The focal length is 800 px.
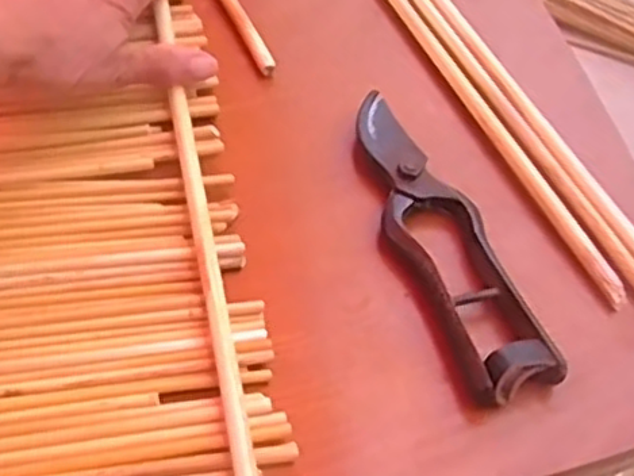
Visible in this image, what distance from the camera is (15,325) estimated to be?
36.9 cm

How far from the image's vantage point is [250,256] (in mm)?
408

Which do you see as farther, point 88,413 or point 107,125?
point 107,125

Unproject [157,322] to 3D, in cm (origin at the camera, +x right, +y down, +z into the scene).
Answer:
(-7.5, 4.0, 37.2)

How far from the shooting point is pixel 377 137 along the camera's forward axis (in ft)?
1.461

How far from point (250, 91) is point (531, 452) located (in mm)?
262

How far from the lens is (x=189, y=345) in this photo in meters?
0.364

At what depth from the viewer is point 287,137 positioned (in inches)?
18.23

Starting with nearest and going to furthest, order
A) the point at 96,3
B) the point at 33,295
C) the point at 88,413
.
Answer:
the point at 88,413
the point at 33,295
the point at 96,3

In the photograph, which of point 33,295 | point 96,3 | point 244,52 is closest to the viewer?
point 33,295

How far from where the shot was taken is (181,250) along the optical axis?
1.303 feet

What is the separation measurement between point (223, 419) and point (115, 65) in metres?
0.199

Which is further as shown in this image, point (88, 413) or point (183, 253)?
point (183, 253)

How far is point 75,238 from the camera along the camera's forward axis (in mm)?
401

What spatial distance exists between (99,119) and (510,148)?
0.235 meters

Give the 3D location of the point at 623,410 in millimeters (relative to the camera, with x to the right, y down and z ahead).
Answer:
(139, 78, 365)

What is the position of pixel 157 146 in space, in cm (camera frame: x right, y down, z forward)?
(-8.8, -5.1, 43.9)

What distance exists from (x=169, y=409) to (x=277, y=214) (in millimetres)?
128

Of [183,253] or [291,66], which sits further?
[291,66]

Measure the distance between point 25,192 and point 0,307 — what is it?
0.070 metres

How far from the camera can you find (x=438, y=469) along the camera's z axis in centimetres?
34.5

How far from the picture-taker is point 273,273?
0.405m

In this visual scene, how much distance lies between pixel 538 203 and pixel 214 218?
176mm
